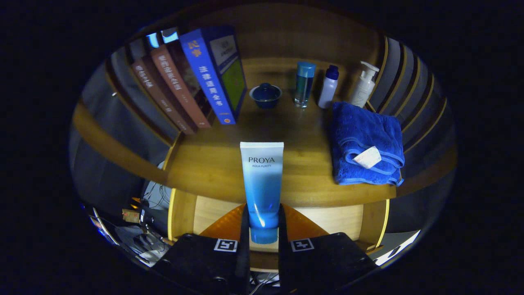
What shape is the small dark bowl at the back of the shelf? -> It is round.
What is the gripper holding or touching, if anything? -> A blue and white PROYA tube
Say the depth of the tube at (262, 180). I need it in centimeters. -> 10.6
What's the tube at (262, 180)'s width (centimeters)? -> 3.0
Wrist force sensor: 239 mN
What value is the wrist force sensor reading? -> 239 mN
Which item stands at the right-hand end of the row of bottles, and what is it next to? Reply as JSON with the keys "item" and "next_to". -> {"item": "white pump bottle", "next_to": "white bottle with a dark cap"}
